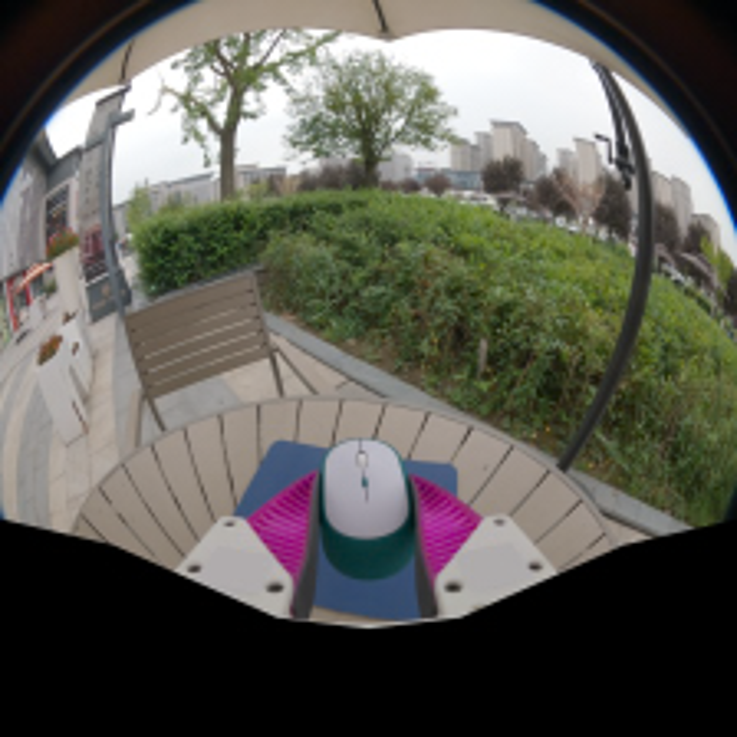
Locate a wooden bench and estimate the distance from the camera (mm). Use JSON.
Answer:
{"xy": [205, 330], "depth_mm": 777}

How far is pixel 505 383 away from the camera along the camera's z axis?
1343mm

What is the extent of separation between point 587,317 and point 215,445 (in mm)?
1391

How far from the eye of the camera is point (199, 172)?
3.246m

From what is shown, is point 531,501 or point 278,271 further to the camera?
point 278,271

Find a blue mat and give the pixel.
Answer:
[291,478]

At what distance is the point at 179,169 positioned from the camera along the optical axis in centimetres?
298.0

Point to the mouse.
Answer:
(366, 505)

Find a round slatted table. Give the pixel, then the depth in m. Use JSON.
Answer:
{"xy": [199, 472], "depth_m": 0.336}

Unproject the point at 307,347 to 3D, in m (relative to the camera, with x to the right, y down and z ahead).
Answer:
(-0.436, -0.145, 2.021)

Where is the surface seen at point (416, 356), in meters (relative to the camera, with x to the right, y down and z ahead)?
(0.288, -0.064, 1.743)

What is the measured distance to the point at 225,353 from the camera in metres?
0.813

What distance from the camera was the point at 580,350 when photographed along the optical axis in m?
1.010

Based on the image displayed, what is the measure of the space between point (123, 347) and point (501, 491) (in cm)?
339.4

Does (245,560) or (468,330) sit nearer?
(245,560)

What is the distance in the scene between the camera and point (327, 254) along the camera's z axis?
2.154 meters

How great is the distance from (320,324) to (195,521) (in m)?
2.018

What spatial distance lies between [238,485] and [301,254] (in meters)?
2.245

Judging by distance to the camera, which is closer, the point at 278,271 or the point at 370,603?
the point at 370,603

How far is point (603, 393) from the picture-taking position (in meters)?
0.530

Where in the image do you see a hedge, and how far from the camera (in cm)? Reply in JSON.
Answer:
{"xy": [495, 297], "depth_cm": 134.9}

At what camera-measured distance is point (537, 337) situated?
1163 millimetres
